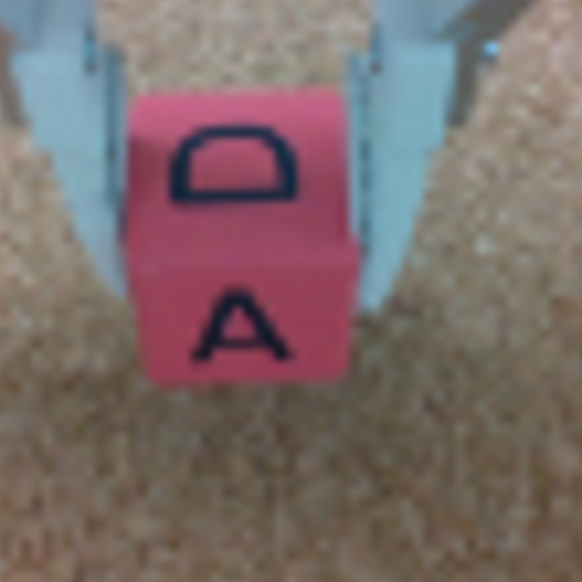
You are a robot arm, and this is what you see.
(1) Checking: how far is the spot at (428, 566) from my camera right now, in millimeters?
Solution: 189mm from the camera.
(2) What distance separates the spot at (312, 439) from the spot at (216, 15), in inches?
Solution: About 4.4in.
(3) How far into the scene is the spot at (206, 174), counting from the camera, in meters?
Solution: 0.172m or so.
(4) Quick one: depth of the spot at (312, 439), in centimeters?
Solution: 20.1cm from the camera.
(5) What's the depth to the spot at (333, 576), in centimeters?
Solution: Maybe 18.8cm.
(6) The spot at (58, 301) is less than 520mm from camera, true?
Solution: yes
